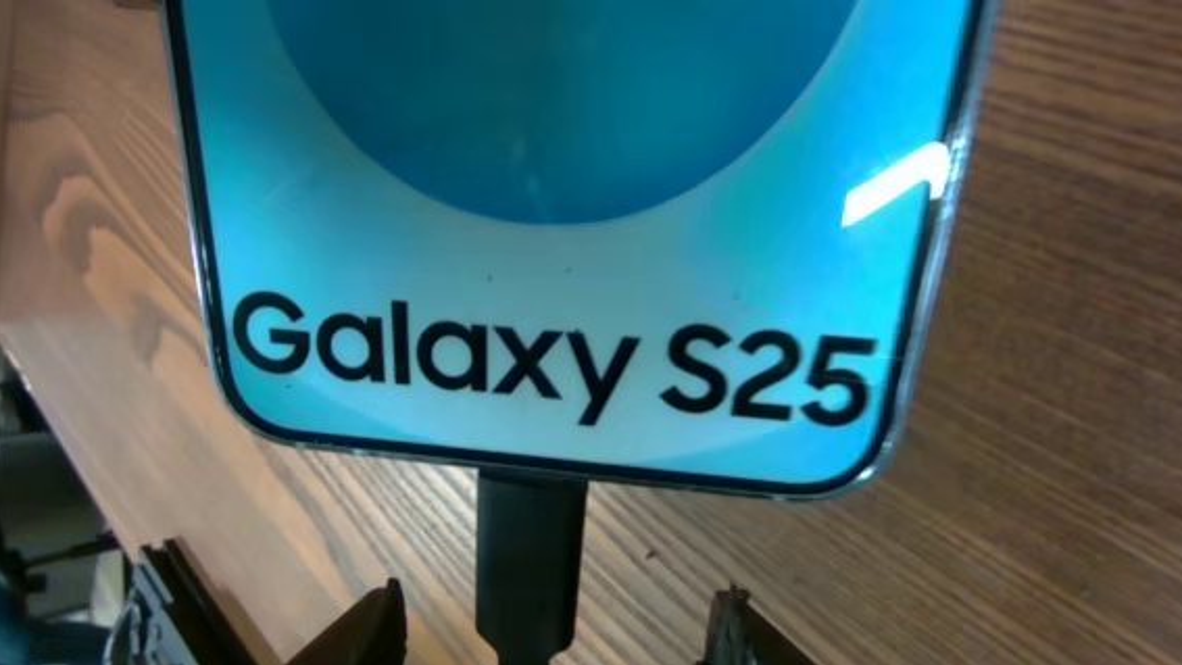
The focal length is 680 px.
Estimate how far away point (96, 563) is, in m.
2.062
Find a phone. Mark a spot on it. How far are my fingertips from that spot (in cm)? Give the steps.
Where the fingertips would meet: pixel (555, 622), depth ≈ 9.5 cm
Phone: pixel (570, 219), depth ≈ 6.1 cm
Forward = object depth - fingertip depth = 6.1 - 9.5 = -3.4 cm
Right of the fingertips ≈ 0.1 cm
Down from the fingertips ≈ -4.9 cm
Straight-line distance = √(forward² + right² + down²) = √((-3.4)² + 0.1² + (-4.9)²) = 6.0 cm
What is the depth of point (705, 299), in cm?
6.2
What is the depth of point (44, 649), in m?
1.752
